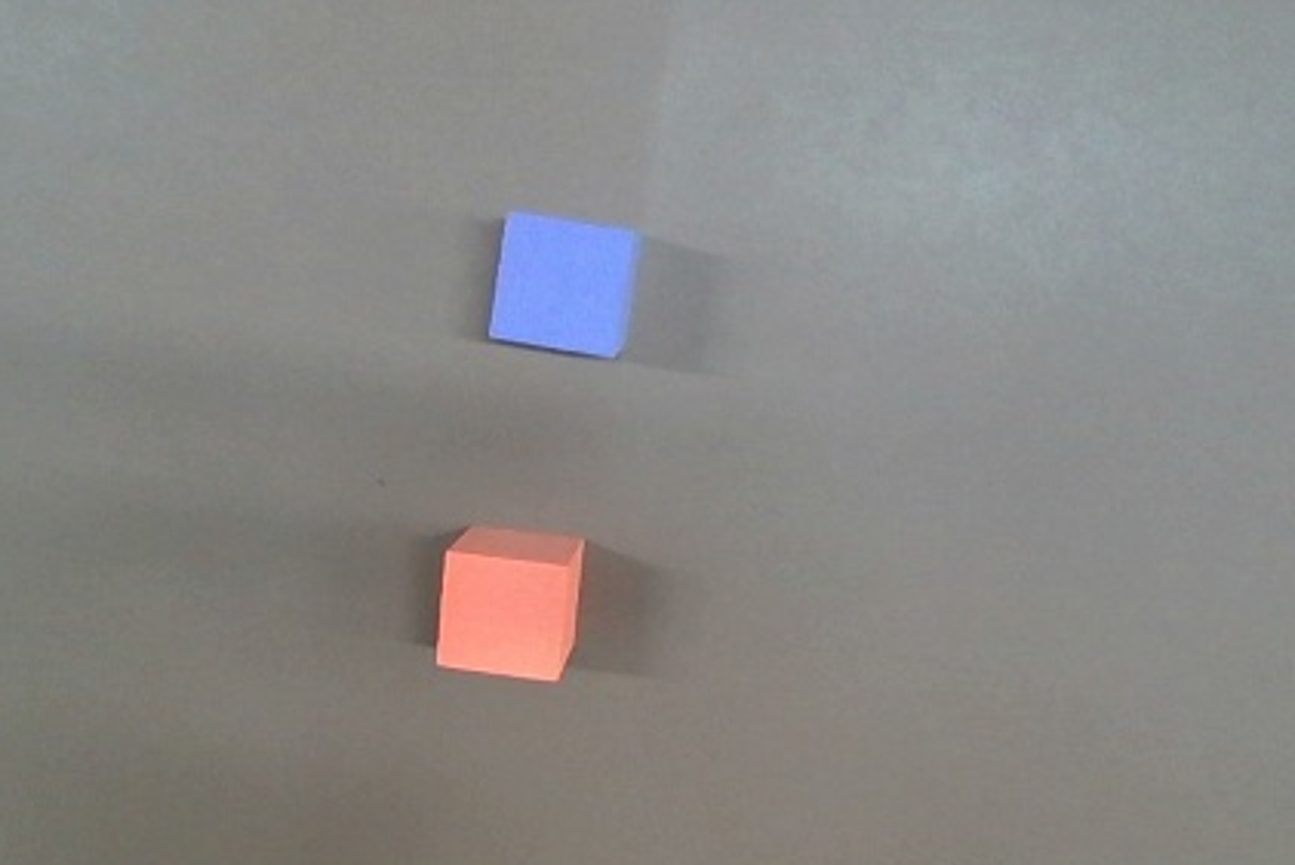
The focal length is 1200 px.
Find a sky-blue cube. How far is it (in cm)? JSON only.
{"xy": [561, 269], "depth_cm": 56.1}
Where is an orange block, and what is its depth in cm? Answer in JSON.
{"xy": [509, 577], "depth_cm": 58.9}
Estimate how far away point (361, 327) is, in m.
0.63
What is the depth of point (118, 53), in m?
0.61
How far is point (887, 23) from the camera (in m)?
0.59
